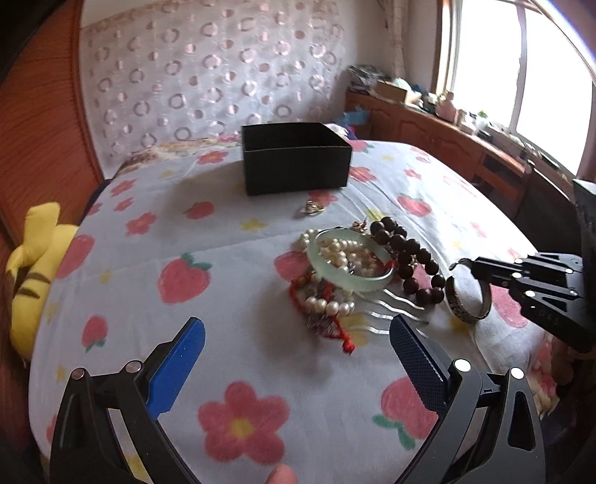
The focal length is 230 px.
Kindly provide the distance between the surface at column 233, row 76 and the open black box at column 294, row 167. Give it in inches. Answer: Close to 75.9 in.
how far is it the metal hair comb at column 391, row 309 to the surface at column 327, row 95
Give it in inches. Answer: roughly 89.6 in
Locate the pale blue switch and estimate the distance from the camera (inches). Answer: I can't see the pale blue switch here.
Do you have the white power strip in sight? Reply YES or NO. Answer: NO.
